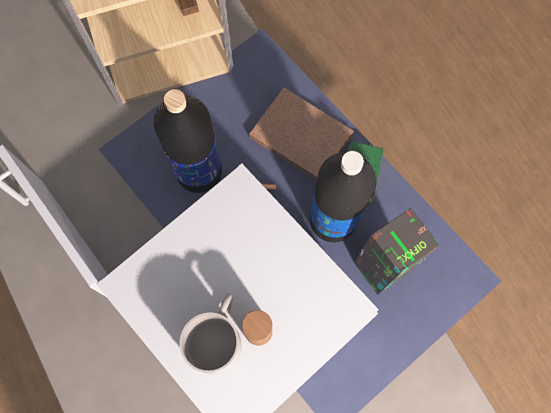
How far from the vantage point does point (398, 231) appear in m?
0.97

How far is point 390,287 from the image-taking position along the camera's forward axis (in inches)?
45.74

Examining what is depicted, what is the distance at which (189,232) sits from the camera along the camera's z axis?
3.265 feet

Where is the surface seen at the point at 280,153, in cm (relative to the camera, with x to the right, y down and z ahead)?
(1.0, -9.9, 121.0)

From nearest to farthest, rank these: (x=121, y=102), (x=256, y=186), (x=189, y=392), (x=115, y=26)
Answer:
(x=189, y=392)
(x=256, y=186)
(x=115, y=26)
(x=121, y=102)

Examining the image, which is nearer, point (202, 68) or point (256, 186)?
point (256, 186)

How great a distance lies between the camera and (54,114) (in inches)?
49.53

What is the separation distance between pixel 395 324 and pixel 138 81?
67.3 centimetres

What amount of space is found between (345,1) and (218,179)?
1335 millimetres

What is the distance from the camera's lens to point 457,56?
2.24m

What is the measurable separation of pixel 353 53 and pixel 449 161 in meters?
0.50

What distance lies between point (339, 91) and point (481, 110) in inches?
19.00

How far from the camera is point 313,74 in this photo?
2216 mm

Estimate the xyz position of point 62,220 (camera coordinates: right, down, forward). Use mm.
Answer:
(-358, 24, 1086)

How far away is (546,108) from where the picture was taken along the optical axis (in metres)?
2.18

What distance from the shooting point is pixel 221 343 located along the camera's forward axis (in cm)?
94.4

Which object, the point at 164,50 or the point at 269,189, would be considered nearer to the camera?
the point at 269,189
